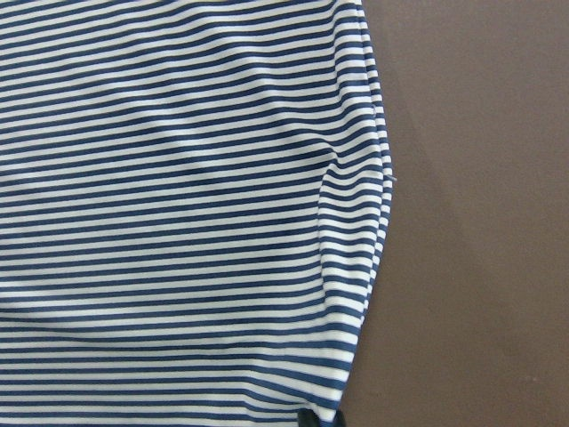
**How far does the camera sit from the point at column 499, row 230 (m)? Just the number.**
0.201

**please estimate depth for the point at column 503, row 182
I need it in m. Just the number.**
0.201

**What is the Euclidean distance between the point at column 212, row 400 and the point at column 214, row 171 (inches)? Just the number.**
4.6

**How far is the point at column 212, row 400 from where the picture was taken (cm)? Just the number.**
20.5

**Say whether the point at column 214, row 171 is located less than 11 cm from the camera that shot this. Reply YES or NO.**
NO

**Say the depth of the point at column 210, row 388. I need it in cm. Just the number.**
20.8

